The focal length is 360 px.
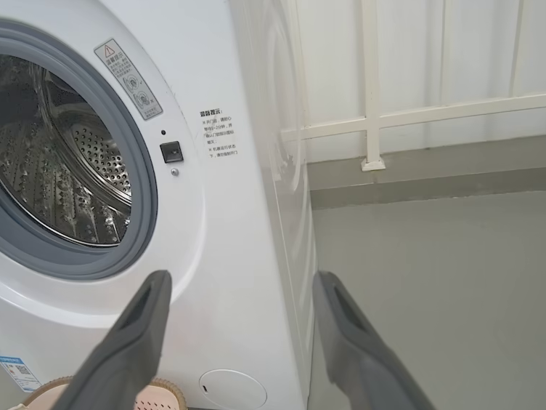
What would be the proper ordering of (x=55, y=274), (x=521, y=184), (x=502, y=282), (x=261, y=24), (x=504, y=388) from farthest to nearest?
(x=521, y=184) > (x=502, y=282) > (x=504, y=388) > (x=55, y=274) > (x=261, y=24)

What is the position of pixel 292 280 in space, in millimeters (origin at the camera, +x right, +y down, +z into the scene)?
(25, 98, 461)

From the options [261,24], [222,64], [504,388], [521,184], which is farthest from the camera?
[521,184]

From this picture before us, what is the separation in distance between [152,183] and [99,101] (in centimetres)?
10.1

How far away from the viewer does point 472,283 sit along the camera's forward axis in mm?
789

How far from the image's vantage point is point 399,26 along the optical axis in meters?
1.024

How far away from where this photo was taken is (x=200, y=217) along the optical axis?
39.7 cm

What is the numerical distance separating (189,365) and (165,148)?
320 millimetres

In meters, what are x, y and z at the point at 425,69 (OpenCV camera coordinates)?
(0.427, -0.379, 1.069)

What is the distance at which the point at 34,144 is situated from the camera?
0.644 meters

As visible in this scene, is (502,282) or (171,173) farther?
(502,282)

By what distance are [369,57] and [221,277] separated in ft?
2.663

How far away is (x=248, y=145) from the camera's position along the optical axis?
0.337 meters

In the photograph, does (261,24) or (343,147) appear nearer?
(261,24)

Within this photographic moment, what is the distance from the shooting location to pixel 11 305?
0.495m

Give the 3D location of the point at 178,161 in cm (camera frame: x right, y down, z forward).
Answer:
(-9.9, -4.6, 37.0)

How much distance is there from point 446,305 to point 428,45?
2.321ft

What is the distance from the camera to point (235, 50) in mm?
303

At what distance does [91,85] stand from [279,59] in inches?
9.29

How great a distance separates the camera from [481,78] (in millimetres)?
1067

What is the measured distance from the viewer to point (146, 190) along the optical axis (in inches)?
15.35

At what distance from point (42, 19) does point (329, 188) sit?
92.2 cm

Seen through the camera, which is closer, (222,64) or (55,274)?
(222,64)
